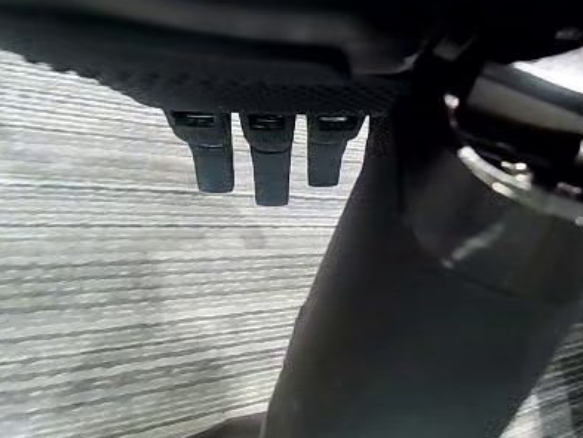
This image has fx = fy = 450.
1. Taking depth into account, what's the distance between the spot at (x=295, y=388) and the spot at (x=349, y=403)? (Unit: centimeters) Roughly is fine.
1
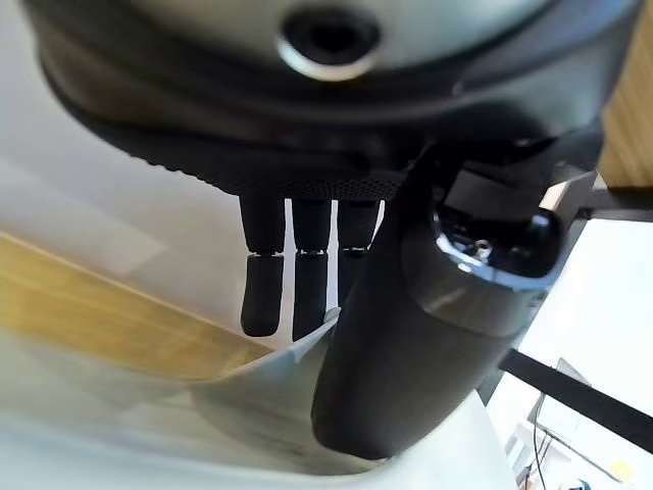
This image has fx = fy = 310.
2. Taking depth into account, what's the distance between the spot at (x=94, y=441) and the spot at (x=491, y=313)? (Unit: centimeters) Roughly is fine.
15
